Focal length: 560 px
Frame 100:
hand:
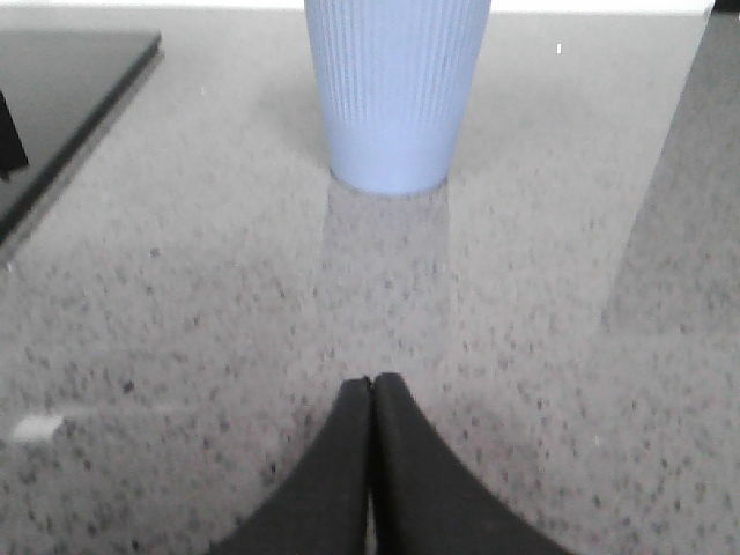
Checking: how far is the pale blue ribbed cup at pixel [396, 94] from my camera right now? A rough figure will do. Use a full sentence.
The pale blue ribbed cup at pixel [396, 94] sits 22 cm from the camera.
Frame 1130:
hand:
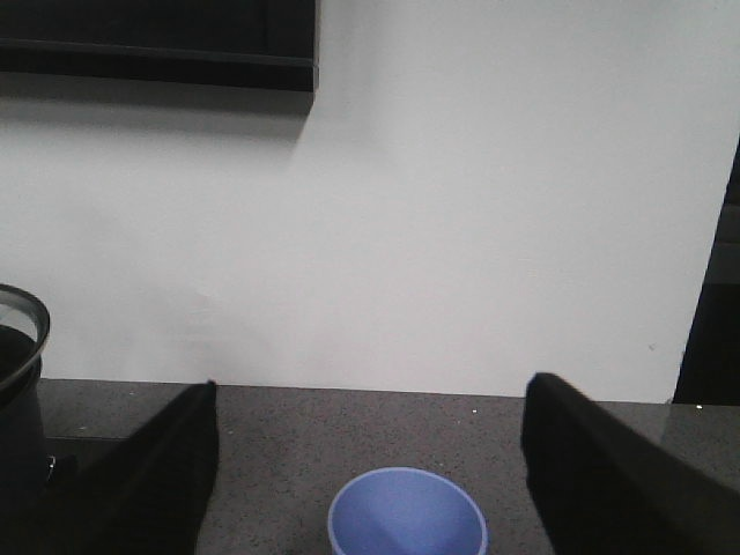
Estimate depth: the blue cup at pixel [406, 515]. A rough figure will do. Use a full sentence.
Along the camera's viewing axis, the blue cup at pixel [406, 515] is 33 cm out.
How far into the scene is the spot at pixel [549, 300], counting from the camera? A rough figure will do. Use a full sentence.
The estimated depth of the spot at pixel [549, 300] from the camera is 56 cm.
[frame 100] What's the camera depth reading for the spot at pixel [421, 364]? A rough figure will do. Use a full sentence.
The spot at pixel [421, 364] appears at a camera distance of 17 cm.
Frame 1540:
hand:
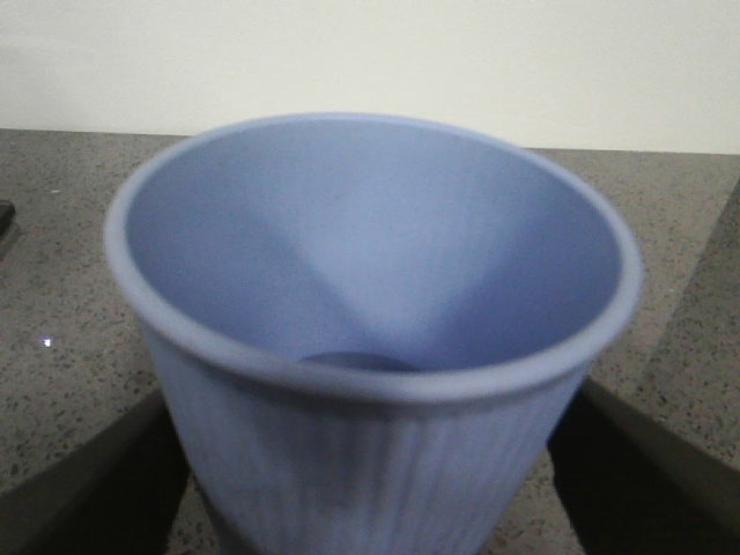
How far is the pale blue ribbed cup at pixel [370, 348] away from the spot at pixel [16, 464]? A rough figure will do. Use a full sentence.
The direct distance between the pale blue ribbed cup at pixel [370, 348] and the spot at pixel [16, 464] works out to 12 cm.
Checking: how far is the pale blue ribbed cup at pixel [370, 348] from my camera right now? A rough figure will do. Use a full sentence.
Along the camera's viewing axis, the pale blue ribbed cup at pixel [370, 348] is 14 cm out.
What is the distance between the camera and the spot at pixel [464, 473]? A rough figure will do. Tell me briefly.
The depth of the spot at pixel [464, 473] is 7 cm.
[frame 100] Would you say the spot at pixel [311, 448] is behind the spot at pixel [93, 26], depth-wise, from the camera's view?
no
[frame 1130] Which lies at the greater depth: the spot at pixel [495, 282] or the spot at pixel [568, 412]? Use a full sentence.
Looking at the spot at pixel [495, 282] and the spot at pixel [568, 412], the one further back is the spot at pixel [495, 282].
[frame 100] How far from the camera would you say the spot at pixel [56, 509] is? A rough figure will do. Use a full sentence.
The spot at pixel [56, 509] lies at roughly 13 cm from the camera.
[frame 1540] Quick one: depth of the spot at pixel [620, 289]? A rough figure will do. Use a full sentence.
The photo places the spot at pixel [620, 289] at a depth of 8 cm.
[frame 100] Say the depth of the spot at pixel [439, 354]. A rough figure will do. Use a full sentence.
The distance between the lens and the spot at pixel [439, 354] is 18 cm.
